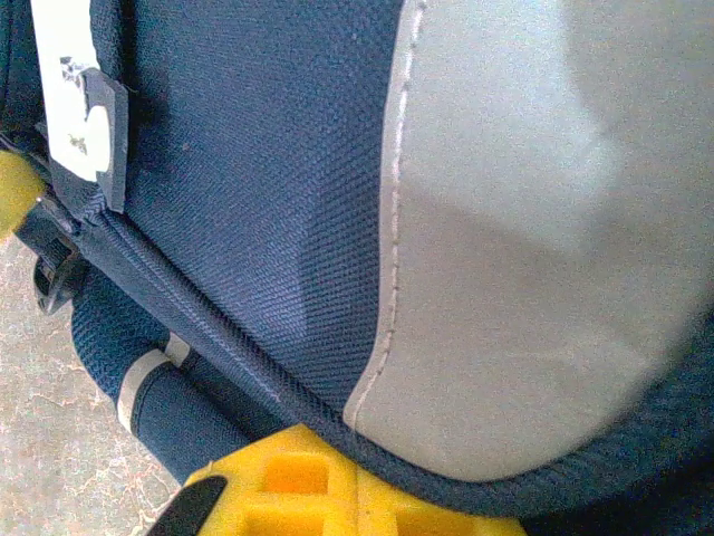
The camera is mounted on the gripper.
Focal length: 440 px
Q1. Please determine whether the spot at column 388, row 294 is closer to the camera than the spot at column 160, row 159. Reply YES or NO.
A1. YES

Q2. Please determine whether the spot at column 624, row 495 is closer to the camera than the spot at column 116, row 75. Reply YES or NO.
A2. YES

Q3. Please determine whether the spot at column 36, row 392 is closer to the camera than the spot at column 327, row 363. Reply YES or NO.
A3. NO

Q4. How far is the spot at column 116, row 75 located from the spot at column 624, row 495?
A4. The vector from the spot at column 116, row 75 to the spot at column 624, row 495 has a length of 12.4 centimetres.

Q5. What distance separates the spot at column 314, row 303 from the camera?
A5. The camera depth at the spot at column 314, row 303 is 7.9 centimetres.

